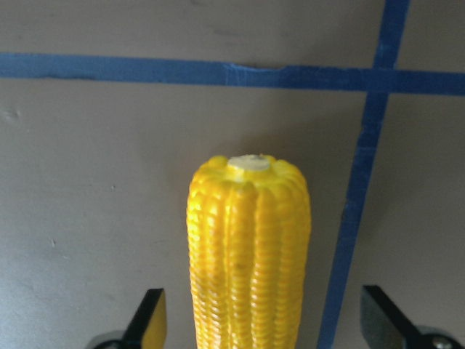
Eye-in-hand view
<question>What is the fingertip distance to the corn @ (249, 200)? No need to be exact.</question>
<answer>3 in</answer>
